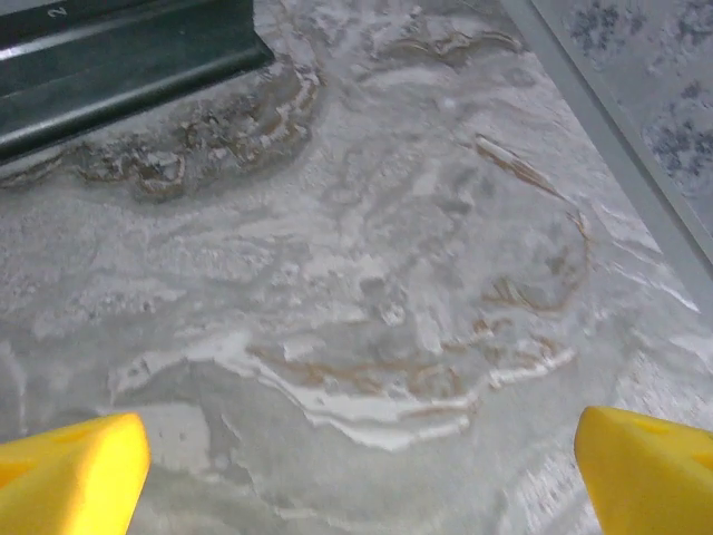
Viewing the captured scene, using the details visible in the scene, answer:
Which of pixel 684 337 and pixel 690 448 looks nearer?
pixel 690 448

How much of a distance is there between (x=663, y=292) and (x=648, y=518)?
0.16 meters

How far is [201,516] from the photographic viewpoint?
0.424ft

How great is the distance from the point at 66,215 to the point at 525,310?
18.1cm

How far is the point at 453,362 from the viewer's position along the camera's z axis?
0.539 ft

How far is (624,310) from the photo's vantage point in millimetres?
189

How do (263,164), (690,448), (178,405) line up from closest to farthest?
(690,448) < (178,405) < (263,164)

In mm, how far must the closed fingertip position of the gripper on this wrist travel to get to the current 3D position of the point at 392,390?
64

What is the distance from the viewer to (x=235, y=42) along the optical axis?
189 millimetres

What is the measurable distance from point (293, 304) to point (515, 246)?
10.1cm

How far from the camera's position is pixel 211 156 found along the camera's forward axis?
18.0cm

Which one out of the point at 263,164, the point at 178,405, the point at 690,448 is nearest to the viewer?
the point at 690,448

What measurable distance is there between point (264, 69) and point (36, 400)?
163mm

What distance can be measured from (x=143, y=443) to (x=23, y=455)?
0.075 feet

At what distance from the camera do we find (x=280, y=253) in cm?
16.9

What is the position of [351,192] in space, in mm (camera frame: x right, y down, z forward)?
(-3, -32, 186)

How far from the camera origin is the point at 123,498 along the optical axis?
8.6 cm

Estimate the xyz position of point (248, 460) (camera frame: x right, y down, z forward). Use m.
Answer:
(-0.035, 0.061, 0.138)

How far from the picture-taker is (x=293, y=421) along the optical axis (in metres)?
0.14

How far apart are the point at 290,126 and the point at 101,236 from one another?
0.09 m

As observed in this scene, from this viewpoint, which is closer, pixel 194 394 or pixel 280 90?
pixel 194 394

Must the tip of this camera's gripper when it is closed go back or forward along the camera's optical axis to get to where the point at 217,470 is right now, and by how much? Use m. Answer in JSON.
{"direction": "forward", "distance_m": 0.042}

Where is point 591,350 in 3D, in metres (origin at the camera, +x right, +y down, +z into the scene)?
(0.096, 0.034, 0.178)

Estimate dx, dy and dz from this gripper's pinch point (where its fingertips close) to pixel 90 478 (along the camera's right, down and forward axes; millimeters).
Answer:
(-48, 2, -17)

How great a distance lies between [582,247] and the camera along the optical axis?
0.20 m

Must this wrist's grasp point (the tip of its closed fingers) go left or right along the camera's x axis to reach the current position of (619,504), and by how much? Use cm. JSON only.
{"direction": "right", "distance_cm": 4.8}

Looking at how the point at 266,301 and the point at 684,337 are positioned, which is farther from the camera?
the point at 684,337
